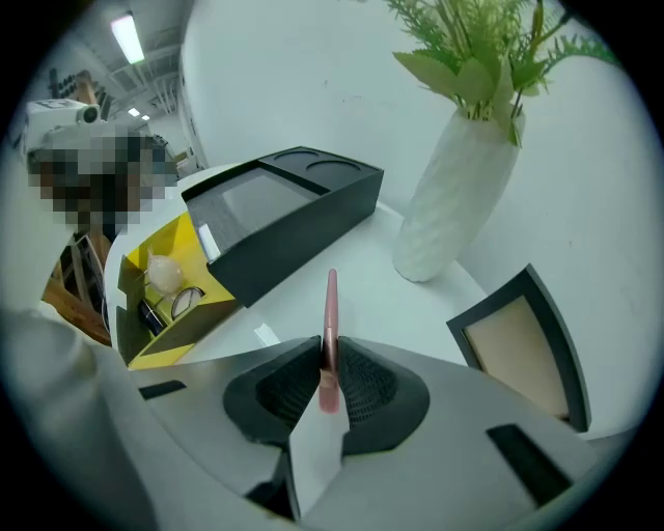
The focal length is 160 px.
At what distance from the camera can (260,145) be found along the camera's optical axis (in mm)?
518

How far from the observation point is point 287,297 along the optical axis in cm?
17.4

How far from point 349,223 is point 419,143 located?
17.5 cm

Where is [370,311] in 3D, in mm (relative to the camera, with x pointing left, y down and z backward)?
(-43, 54, -167)

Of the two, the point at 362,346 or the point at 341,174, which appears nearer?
the point at 362,346

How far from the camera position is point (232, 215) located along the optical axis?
162mm

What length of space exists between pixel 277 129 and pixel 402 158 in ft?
1.396

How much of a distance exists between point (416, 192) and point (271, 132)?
56.3cm

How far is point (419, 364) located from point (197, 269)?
26.7 cm

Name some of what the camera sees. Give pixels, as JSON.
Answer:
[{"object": "slim pink makeup stick", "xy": [332, 311]}]

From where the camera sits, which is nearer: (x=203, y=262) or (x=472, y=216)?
(x=472, y=216)

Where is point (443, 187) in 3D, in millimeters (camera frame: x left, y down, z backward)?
(-92, -63, -106)

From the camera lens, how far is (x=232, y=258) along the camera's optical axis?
0.114 metres

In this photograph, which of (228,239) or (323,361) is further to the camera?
(228,239)

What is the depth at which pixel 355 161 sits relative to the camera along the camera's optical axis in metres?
0.229

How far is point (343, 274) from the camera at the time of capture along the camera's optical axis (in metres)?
0.195

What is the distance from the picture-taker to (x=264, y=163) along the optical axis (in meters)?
0.233

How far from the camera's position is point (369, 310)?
0.550 feet
